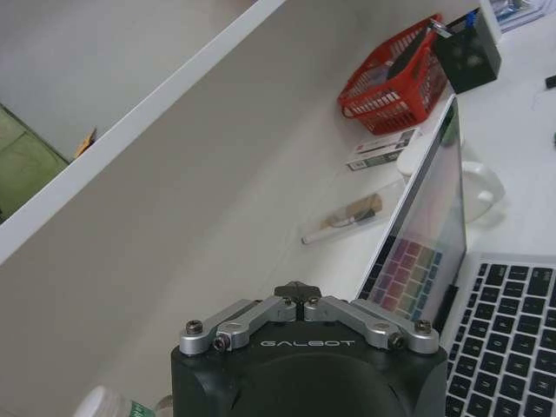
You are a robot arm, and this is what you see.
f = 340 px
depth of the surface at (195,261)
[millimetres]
approximately 519 millimetres
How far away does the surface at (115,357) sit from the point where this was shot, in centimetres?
approximately 44.1 centimetres
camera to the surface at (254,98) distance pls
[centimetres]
approximately 59.5 centimetres
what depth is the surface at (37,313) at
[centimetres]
approximately 40.1 centimetres
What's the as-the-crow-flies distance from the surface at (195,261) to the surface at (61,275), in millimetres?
approximately 173 millimetres
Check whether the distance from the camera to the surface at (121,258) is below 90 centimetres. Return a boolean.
true
